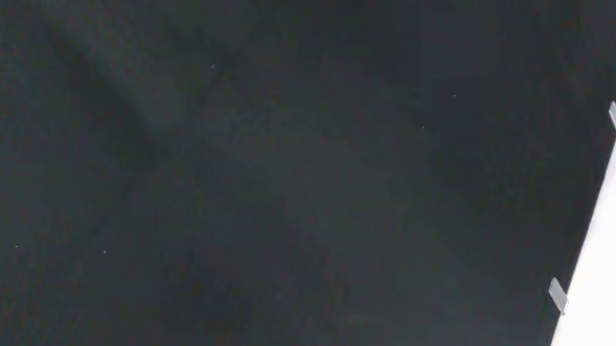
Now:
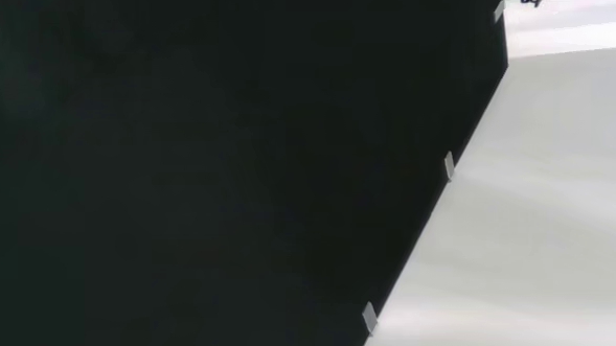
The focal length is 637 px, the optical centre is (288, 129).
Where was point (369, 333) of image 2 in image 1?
[560, 312]
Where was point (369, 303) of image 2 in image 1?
[555, 279]
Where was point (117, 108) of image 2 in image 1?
[250, 102]
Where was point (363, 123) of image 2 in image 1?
[508, 85]
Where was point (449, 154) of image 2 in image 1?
[613, 105]
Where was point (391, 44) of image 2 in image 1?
out of view
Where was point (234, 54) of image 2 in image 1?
[356, 32]
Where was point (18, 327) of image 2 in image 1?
[196, 331]
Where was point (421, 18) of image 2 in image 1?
out of view
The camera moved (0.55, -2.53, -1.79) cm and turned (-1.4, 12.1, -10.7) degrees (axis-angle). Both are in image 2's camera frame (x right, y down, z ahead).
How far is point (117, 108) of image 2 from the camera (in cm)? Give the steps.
Same point in image 1: (250, 102)
Lens distortion: small
With the camera's turn undone = (250, 102) rotated by (1.4, -12.1, 10.7) degrees = (119, 65)
Shift in y = 65 − 108 = -43 px
Pixels from centre = 65 − 129 = -64 px
Depth = (focal length × move down − pixels from centre × move ahead) ÷ shift = (637 × (-2.53) − (-64) × (-1.79)) ÷ (-43) = (-1611.61 − 114.56) ÷ (-43) = -1726.17 ÷ (-43) = 40.1 cm
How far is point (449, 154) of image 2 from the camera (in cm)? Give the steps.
Same point in image 1: (613, 105)
Lens distortion: small
With the camera's turn undone = (613, 105) rotated by (1.4, -12.1, 10.7) degrees = (459, 136)
Shift in y = 136 − 154 = -18 px
Pixels from centre = 136 − 129 = 7 px
Depth = (focal length × move down − pixels from centre × move ahead) ÷ shift = (637 × (-2.53) − 7 × (-1.79)) ÷ (-18) = (-1611.61 − (-12.53)) ÷ (-18) = -1599.08 ÷ (-18) = 88.8 cm
